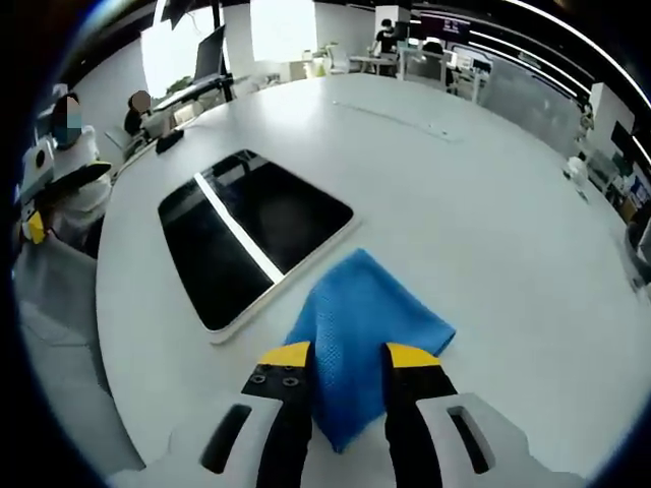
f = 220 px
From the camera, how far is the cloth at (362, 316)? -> The z-distance from the camera to the cloth at (362, 316) is 4.6 inches.
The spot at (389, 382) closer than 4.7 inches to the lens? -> Yes
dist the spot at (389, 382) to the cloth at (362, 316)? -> The 3D distance between the spot at (389, 382) and the cloth at (362, 316) comes to 1.7 inches.
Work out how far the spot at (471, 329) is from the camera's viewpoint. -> Seen from the camera, the spot at (471, 329) lies at a depth of 5.0 inches.
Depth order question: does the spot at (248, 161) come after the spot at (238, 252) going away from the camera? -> Yes
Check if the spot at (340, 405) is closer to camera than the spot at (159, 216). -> Yes
